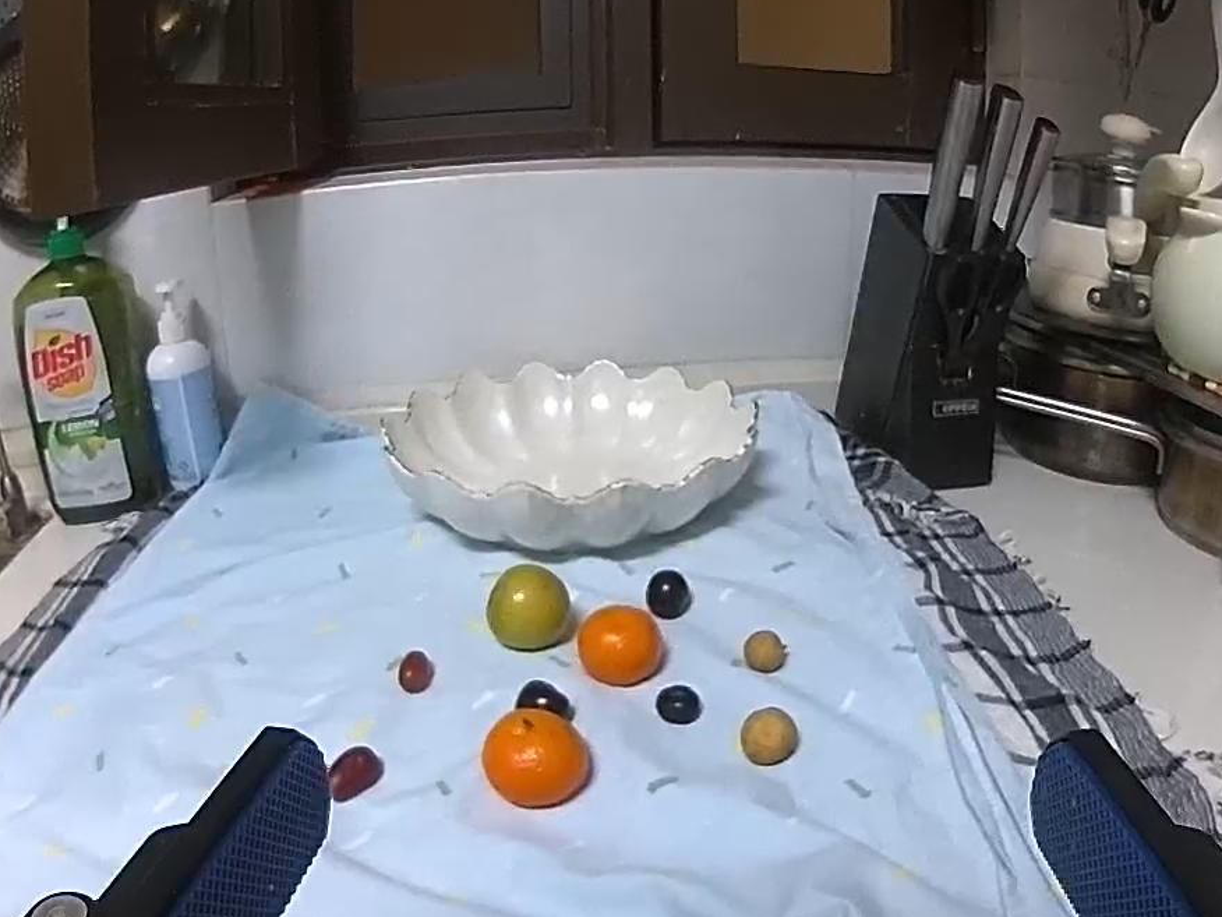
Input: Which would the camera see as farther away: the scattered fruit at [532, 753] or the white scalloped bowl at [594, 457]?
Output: It would be the white scalloped bowl.
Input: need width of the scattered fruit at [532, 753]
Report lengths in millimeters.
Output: roughly 47 mm
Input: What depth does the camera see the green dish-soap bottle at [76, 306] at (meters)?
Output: I'd estimate 0.565 m.
